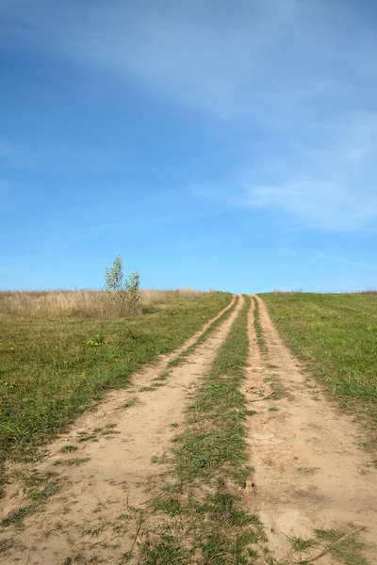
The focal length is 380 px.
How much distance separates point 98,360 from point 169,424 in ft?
19.7

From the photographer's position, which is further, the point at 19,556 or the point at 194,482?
the point at 194,482

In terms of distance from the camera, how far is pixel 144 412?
749 cm

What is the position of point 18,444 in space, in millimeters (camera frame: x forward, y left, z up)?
(6137, 2762, -2639)

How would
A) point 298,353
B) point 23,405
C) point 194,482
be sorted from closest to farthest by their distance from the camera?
point 194,482 → point 23,405 → point 298,353

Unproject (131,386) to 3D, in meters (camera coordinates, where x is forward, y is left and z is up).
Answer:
(9.49, 1.43, -2.62)

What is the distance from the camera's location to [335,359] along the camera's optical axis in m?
11.7

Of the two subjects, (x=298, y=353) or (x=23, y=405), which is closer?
(x=23, y=405)

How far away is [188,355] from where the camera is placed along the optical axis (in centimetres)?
1298

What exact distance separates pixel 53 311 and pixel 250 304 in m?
18.1

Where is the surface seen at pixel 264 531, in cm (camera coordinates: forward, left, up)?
(377, -76, -249)

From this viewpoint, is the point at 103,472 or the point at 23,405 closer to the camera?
the point at 103,472

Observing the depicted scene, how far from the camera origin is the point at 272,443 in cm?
592

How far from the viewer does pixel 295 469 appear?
5070 millimetres

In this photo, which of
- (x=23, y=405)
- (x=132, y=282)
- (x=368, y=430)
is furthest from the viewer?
(x=132, y=282)

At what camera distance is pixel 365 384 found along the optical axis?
354 inches

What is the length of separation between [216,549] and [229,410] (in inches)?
151

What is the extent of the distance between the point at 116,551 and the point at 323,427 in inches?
168

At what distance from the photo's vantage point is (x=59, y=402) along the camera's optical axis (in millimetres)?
8141

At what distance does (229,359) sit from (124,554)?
8671 mm

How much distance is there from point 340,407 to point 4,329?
18478 millimetres

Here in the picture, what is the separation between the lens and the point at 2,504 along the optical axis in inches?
178

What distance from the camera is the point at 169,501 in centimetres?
428
